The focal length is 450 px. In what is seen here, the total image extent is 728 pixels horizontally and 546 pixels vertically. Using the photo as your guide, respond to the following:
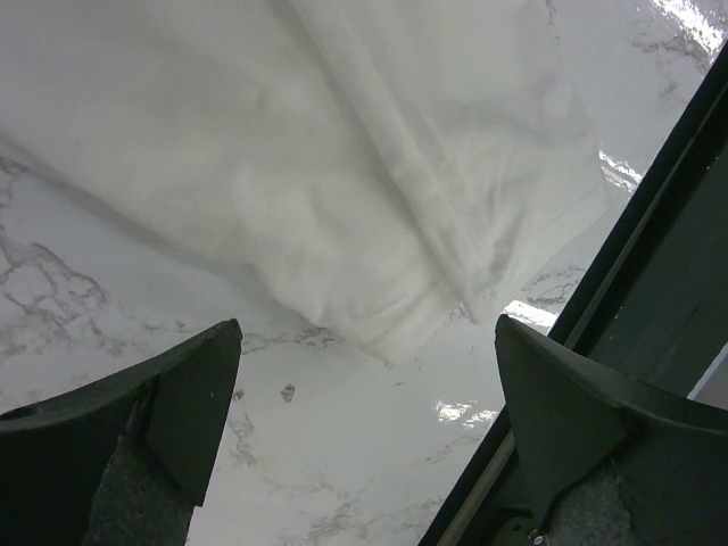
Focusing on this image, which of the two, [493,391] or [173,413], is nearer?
[173,413]

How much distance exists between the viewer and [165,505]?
95 millimetres

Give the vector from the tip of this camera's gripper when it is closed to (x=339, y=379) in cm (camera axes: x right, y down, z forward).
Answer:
(-1.5, 3.7, 8.7)

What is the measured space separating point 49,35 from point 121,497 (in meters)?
0.148

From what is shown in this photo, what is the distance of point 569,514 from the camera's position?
0.094 metres

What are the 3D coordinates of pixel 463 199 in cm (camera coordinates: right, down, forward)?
(3.9, -3.1, 18.6)

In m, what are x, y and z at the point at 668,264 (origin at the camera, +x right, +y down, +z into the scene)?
(0.184, -0.006, 0.273)

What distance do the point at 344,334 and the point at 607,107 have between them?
0.171m

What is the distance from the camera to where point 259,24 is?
161 millimetres

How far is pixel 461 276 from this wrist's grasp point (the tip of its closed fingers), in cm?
6.3

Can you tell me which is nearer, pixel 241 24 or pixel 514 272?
pixel 241 24

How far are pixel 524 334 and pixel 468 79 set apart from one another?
0.114m

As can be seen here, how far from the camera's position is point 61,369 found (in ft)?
0.622

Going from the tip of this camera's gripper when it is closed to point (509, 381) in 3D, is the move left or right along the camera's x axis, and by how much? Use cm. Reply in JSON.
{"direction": "right", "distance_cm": 4.4}

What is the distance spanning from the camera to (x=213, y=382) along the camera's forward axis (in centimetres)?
12.3

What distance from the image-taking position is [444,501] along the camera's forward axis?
0.998 feet

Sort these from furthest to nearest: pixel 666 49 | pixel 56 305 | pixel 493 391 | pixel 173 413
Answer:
pixel 493 391, pixel 666 49, pixel 56 305, pixel 173 413

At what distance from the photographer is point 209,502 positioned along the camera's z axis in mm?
243

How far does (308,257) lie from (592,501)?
0.466 ft

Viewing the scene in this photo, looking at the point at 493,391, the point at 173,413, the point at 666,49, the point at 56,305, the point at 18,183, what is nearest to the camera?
the point at 173,413

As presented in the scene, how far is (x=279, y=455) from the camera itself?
24.4cm

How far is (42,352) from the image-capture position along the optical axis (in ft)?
0.605

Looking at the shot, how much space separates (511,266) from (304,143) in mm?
103

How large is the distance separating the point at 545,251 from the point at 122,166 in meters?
0.181

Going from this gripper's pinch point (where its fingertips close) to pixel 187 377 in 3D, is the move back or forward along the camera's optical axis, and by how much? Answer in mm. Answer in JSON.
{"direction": "back", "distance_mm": 43}

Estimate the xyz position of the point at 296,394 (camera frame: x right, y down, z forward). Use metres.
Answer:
(-0.039, 0.062, 0.232)
